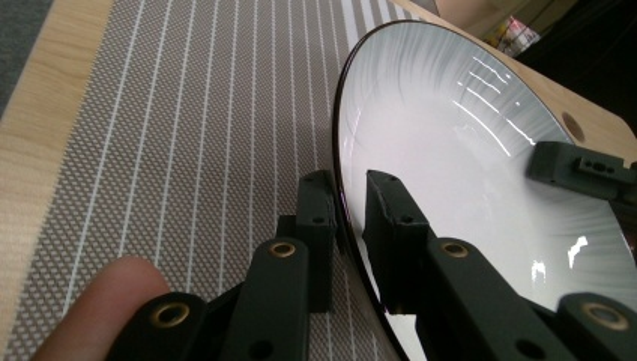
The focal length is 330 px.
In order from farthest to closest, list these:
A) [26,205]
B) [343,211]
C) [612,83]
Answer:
[612,83]
[26,205]
[343,211]

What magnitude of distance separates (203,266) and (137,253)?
2.6 cm

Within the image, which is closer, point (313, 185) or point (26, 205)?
point (313, 185)

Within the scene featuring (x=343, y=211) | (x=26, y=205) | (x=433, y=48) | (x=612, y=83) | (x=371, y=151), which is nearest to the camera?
(x=343, y=211)

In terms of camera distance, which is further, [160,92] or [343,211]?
[160,92]

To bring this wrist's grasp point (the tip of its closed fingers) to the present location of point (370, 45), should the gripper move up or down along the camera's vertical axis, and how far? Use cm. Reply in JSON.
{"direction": "up", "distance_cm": 6.9}

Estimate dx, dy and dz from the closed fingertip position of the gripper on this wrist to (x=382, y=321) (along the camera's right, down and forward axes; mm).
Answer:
(5, 25, -39)

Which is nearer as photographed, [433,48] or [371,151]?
[371,151]

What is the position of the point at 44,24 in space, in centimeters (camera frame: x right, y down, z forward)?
(-12.5, -7.1, 14.7)

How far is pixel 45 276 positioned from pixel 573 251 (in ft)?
0.810

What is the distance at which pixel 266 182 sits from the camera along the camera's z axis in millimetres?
170

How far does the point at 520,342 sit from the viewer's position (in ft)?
0.159

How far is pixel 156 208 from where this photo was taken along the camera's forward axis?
0.453 ft

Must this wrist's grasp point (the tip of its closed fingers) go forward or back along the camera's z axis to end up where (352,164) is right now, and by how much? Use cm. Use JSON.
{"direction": "forward", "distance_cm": 2.8}

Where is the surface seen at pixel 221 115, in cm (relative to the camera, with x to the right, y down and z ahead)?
(-5.1, -3.5, 17.3)

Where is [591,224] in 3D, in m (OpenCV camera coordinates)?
(0.154, 0.025, 0.182)

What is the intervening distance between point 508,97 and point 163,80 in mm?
199

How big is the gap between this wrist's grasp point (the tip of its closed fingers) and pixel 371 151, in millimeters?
51

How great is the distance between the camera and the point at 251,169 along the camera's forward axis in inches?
6.63

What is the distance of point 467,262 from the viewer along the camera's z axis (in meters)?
0.065

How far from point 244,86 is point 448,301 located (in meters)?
0.163

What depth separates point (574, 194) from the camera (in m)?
0.188

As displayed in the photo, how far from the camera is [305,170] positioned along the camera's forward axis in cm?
18.5

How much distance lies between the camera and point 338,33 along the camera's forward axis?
0.836ft

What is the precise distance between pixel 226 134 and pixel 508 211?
165 mm

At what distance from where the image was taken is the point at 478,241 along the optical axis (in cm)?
17.1

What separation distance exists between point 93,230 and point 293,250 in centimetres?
9.8
